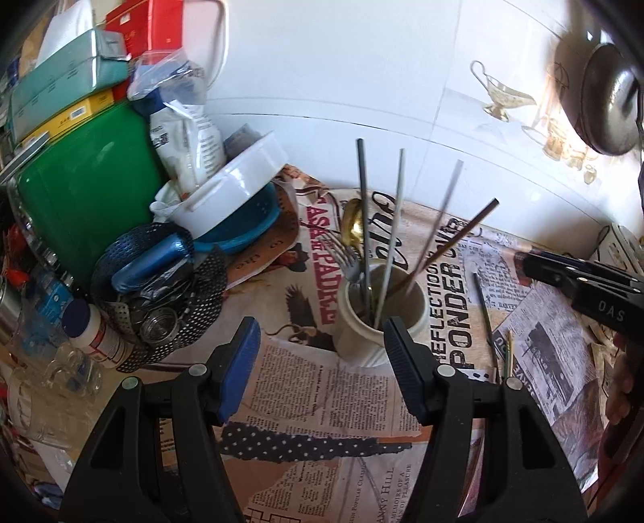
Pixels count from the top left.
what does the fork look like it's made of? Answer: It looks like it's made of shiny metal.
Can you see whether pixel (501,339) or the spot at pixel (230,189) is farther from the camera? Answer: pixel (501,339)
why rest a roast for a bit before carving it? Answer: Resting lets the juices settle back into the meat so less runs out when it's cut.
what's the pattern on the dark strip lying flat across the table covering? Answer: It has small white dots on a dark background.
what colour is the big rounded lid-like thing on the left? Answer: Green
